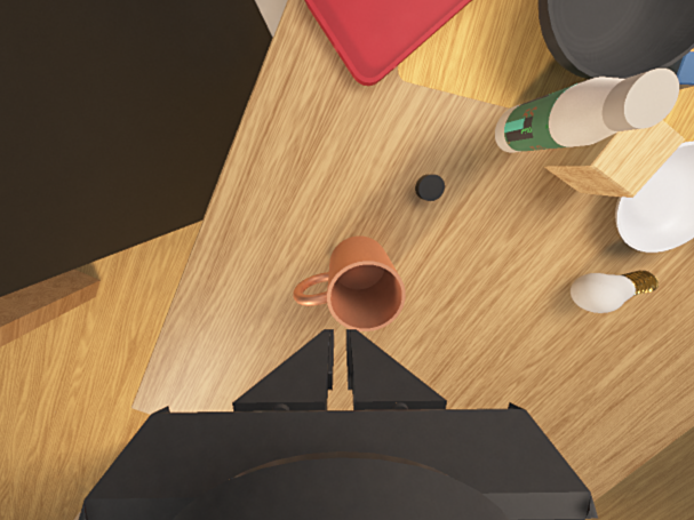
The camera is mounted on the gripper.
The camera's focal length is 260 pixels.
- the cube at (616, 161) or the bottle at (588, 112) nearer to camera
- The bottle.
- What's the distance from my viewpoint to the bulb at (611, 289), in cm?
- Approx. 27.8 cm.
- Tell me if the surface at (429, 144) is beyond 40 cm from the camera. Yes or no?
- No.
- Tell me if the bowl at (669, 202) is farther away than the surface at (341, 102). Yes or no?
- Yes.
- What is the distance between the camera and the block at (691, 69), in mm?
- Approx. 226 mm.
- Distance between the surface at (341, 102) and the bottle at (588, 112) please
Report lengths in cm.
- Approx. 18.8 cm.
